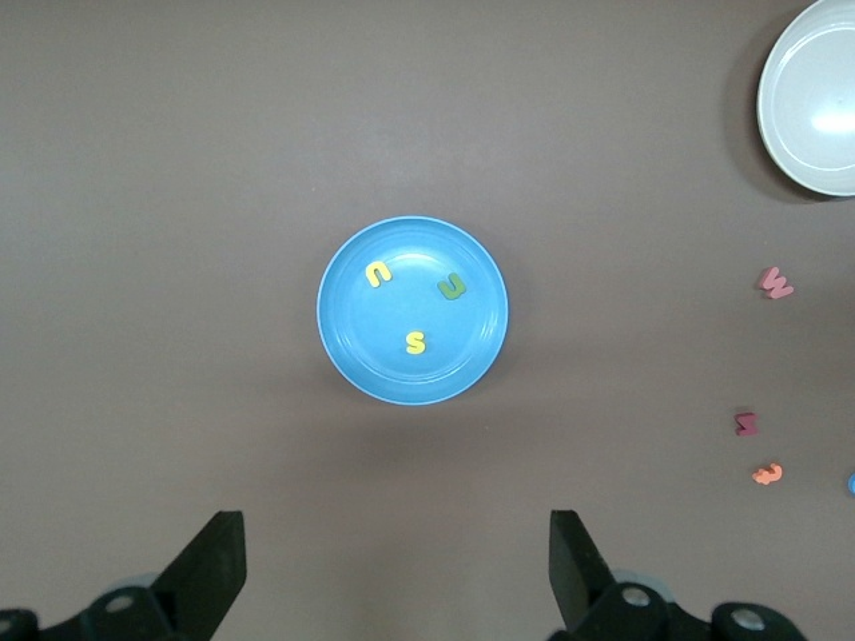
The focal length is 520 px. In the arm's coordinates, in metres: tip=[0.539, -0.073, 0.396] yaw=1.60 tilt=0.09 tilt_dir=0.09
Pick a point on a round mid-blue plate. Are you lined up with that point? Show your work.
Round mid-blue plate: at (410, 294)
Where the gripper would land: (419, 318)
Offset right in the image ≈ -0.009 m
Offset up in the image ≈ 0.025 m
Image right, in the arm's axes = (cos(yaw), sin(yaw)) = (cos(1.60), sin(1.60)) = (-0.029, 1.000)
Image up, in the arm's axes = (-sin(yaw), cos(yaw)) = (-1.000, -0.029)
Move = offset right · image right + offset up · image up = -0.009 · (-0.029, 1.000) + 0.025 · (-1.000, -0.029) = (-0.025, -0.010) m
New position = tip + move = (0.539, -0.073) + (-0.025, -0.010) = (0.514, -0.083) m
Length of the move = √((-0.025)² + (-0.010)²) = 0.027 m
Lined up (within 0.02 m)? 0.027 ≥ 0.02, so no
